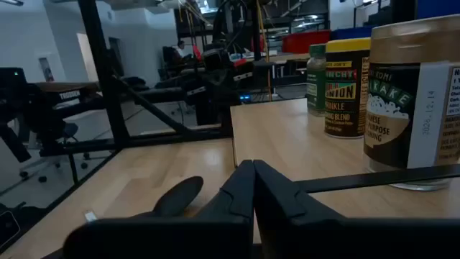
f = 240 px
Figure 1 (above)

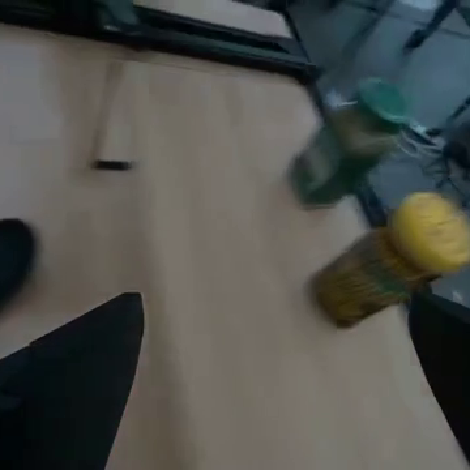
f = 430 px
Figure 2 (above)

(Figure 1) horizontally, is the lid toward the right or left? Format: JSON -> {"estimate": "right"}
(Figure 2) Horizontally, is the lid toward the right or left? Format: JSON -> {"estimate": "right"}
